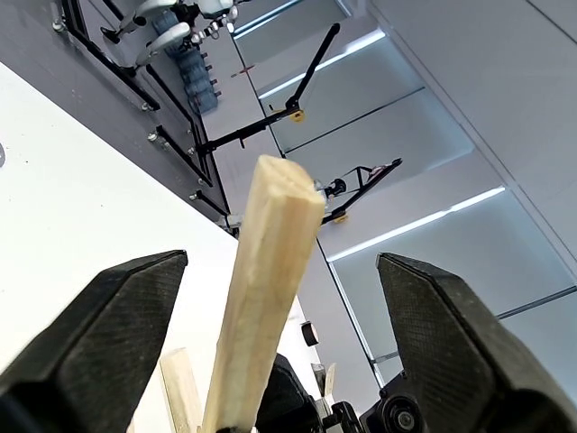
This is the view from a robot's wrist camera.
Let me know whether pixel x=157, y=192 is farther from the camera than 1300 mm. Nope.
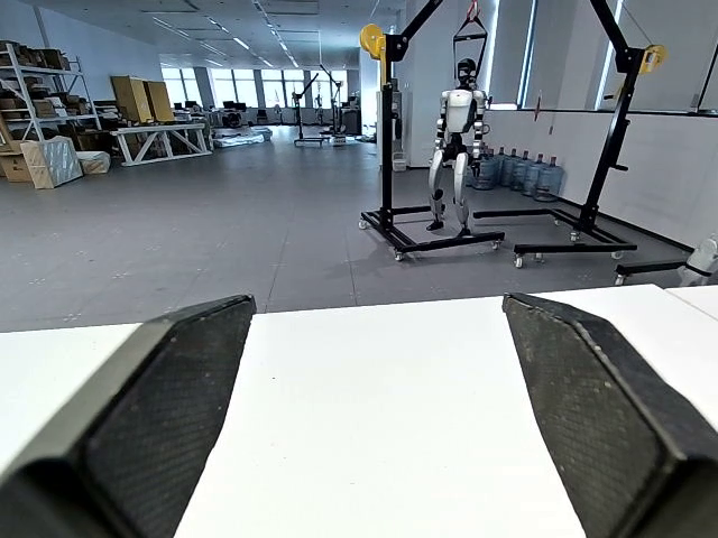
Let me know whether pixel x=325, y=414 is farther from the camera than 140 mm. Yep.
